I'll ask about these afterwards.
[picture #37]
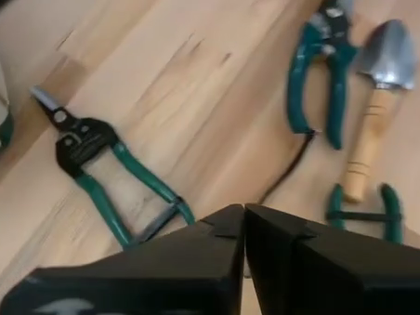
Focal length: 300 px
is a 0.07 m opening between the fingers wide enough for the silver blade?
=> Yep.
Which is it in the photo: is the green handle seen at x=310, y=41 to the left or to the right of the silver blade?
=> Left.
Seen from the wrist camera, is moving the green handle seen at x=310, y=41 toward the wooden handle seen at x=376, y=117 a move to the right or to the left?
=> Right.
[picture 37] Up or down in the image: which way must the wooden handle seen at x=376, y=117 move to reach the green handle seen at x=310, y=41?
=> Up.
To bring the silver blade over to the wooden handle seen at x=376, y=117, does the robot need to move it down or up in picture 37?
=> Down.
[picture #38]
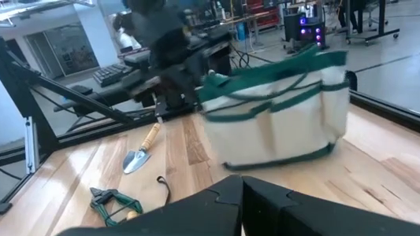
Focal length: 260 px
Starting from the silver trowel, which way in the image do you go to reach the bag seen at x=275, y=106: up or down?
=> Up.
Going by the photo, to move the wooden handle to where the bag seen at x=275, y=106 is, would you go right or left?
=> Right.
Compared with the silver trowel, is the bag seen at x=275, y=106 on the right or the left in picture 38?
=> Right.
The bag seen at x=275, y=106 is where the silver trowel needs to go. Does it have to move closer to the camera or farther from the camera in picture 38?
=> Closer.
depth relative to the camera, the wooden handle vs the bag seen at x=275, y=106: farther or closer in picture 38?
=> Farther.
